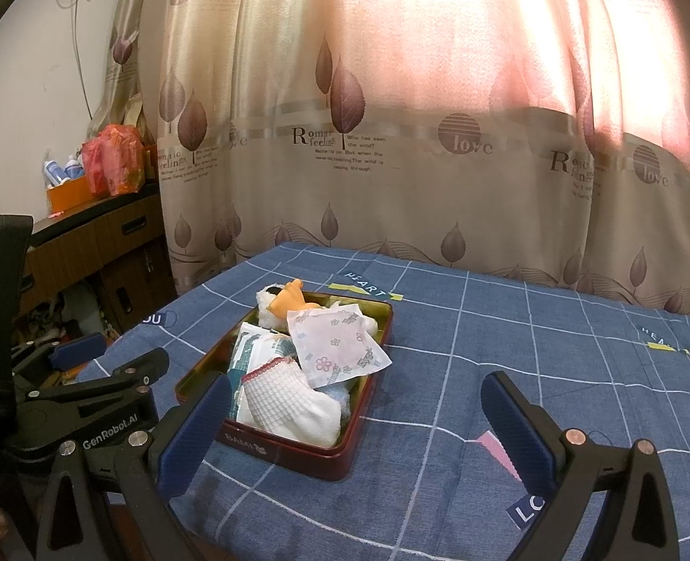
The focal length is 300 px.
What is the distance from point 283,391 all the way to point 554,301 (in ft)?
1.688

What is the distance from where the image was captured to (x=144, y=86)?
739 mm

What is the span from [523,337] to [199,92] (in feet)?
2.943

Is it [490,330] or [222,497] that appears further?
[490,330]

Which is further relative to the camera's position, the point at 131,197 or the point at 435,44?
the point at 131,197

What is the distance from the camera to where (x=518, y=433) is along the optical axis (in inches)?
2.71

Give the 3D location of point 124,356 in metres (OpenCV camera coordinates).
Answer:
(-0.328, 0.110, 0.343)

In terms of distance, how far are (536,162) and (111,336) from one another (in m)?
1.337

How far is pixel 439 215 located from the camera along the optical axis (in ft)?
1.882

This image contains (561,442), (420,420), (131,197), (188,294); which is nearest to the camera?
(561,442)

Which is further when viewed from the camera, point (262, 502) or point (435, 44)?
point (435, 44)

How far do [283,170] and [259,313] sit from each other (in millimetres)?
434

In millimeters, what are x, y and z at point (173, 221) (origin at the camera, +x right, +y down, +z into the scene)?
(-471, -164, 709)

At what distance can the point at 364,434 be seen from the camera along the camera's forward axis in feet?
0.850

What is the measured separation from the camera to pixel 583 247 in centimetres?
43.4

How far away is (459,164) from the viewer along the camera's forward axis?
51.2 cm

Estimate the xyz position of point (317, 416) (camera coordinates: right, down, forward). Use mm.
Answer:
(-22, 105, 213)

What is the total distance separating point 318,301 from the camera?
41.8 centimetres

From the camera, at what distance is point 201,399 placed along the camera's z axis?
8.1cm

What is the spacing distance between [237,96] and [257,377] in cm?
66.0

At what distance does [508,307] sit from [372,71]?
0.509 metres

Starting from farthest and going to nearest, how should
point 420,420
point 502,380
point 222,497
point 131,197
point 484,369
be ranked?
point 131,197 → point 484,369 → point 420,420 → point 222,497 → point 502,380

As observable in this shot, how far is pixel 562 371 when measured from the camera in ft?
1.009
